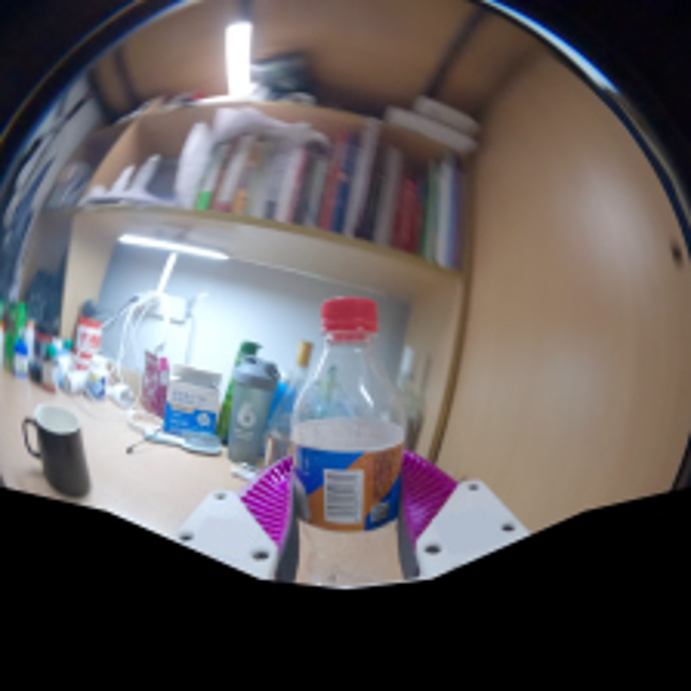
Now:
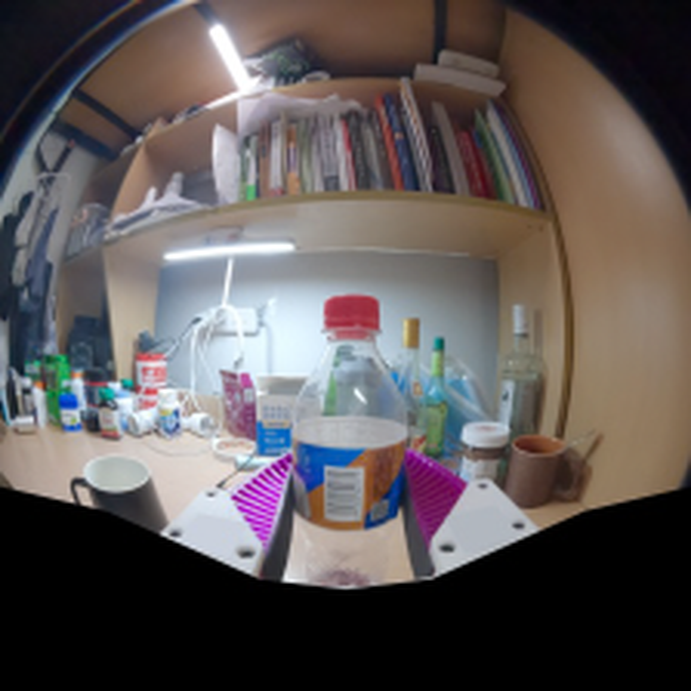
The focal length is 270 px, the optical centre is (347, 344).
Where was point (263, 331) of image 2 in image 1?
[189, 322]
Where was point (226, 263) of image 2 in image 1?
[169, 256]
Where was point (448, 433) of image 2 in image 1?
hidden
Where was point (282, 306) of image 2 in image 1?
[208, 303]
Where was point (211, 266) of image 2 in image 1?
[156, 255]
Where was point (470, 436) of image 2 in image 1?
hidden
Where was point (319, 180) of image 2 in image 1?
[261, 203]
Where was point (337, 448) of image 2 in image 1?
moved
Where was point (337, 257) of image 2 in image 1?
[267, 270]
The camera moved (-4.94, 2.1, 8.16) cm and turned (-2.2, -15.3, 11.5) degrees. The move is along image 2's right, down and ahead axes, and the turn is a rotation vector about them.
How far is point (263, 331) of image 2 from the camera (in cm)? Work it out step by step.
In image 1: (189, 322)
Lens distortion: too large to triangulate
Depth ≈ 78.1 cm
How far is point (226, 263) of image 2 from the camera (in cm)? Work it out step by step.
In image 1: (169, 256)
Lens distortion: too large to triangulate
Depth ≈ 76.9 cm
